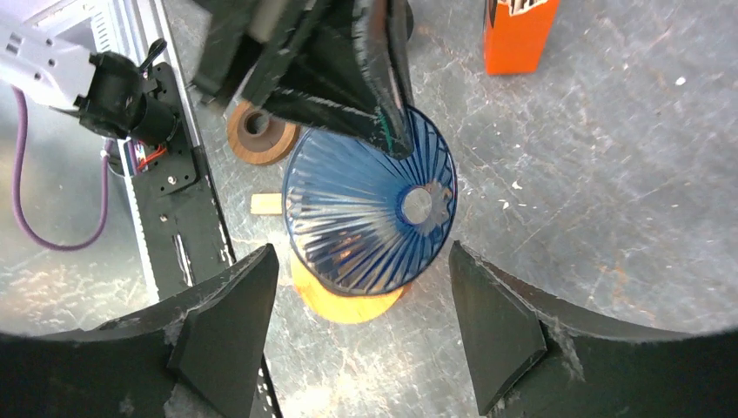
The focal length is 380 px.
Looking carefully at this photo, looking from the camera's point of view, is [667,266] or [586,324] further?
[667,266]

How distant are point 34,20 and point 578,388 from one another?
899 millimetres

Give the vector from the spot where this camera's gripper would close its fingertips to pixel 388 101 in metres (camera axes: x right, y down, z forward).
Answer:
(0.010, -0.062, 0.007)

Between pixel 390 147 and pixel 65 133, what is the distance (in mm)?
628

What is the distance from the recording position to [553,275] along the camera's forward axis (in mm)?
398

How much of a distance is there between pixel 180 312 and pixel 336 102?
11.6 centimetres

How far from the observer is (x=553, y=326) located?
0.07 meters

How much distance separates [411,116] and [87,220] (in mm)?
570

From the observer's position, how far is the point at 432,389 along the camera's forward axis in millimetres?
407

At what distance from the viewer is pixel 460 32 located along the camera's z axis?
0.47 meters

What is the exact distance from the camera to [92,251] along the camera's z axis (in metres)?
0.53

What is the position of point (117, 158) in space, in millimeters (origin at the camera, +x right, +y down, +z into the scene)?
(-369, -76, 552)

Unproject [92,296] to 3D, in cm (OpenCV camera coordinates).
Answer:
(-38.4, 12.1, 52.1)

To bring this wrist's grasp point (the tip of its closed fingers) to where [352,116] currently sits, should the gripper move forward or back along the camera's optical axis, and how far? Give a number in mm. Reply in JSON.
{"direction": "forward", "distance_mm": 28}

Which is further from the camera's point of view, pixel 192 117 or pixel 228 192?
pixel 192 117

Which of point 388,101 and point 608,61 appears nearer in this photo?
point 388,101

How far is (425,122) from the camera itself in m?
0.17

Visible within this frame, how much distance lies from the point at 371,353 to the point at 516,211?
0.750ft

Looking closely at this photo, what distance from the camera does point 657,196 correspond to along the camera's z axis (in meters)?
0.39

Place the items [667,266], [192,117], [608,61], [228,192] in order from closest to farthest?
[667,266], [608,61], [228,192], [192,117]

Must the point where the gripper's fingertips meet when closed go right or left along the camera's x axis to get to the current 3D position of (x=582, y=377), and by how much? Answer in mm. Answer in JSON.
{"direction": "right", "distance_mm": 35}

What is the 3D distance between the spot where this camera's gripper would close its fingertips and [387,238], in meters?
0.06

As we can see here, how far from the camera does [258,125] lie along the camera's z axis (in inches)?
19.81

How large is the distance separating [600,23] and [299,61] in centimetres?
43.4

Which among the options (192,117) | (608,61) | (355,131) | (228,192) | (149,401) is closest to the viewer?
(149,401)

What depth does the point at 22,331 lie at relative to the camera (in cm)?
54.0

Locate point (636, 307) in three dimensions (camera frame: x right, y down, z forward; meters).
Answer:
(0.272, 0.098, 0.376)
